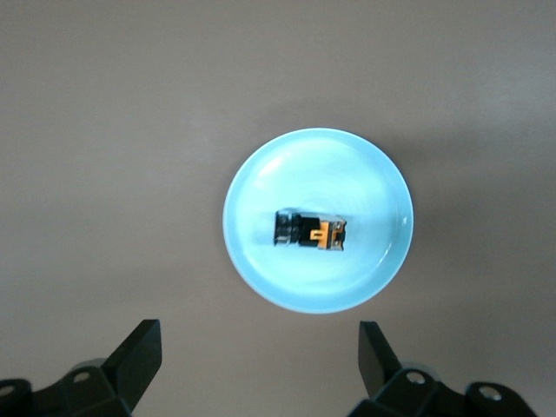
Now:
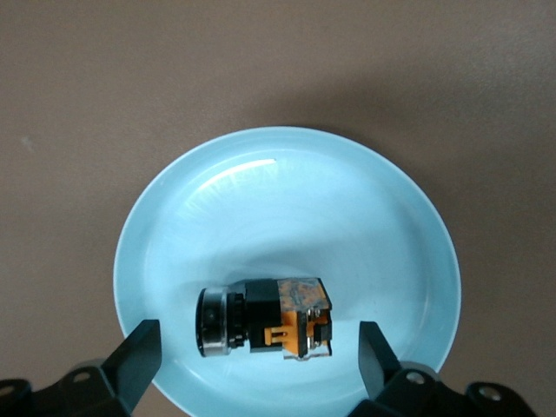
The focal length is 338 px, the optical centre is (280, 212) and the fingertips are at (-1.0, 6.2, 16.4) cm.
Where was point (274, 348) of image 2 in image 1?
[313, 244]
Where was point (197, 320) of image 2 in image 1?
[276, 223]
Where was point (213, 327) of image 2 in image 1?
[284, 227]
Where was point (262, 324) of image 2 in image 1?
[310, 228]
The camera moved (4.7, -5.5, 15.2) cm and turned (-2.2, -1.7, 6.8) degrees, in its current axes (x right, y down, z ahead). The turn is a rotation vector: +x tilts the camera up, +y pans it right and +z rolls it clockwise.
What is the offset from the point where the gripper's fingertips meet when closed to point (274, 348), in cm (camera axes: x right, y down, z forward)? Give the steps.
In image 1: (313, 244)
Lens distortion: small
Without the rotation = (313, 244) rotated by (2.2, 1.7, -6.8) degrees = (326, 226)
Shift in y = 226 - 348 = -122 px
Pixels from centre = 226 - 212 = 14 px
Depth = (focal length * move down - pixels from centre * move ahead) / shift = (338 * (-5.5) - 14 * 15.2) / (-122) = (-1859 - 212.8) / (-122) = -2071.8 / (-122) = 17.0 cm
Right of the camera = (x - centre x) * depth / focal length = (274 - 280) * 17.0 / 338 = -0.3 cm
Down from the camera = (y - centre y) * depth / focal length = (348 - 212) * 17.0 / 338 = 6.8 cm
Offset = (right, down, depth) - fingertips = (-0.3, 6.8, 17.0) - (-1.0, 6.2, 16.4) = (0.7, 0.6, 0.6) cm
Would the fingertips close on that exact spot? maybe
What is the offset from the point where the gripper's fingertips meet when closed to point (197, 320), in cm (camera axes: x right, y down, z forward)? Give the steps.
In image 1: (276, 223)
Lens distortion: small
Without the rotation = (276, 223) rotated by (2.2, 1.7, -6.8) degrees = (287, 210)
Shift in y = 210 - 320 = -110 px
Pixels from centre = 210 - 212 = -2 px
Depth = (focal length * move down - pixels from centre * move ahead) / shift = (338 * (-5.5) - (-2) * 15.2) / (-110) = (-1859 - (-30.4)) / (-110) = -1828.6 / (-110) = 16.6 cm
Right of the camera = (x - centre x) * depth / focal length = (197 - 280) * 16.6 / 338 = -4.1 cm
Down from the camera = (y - centre y) * depth / focal length = (320 - 212) * 16.6 / 338 = 5.3 cm
Offset = (right, down, depth) - fingertips = (-4.1, 5.3, 16.6) - (-1.0, 6.2, 16.4) = (-3.1, -0.9, 0.2) cm
Would the fingertips close on that exact spot? maybe
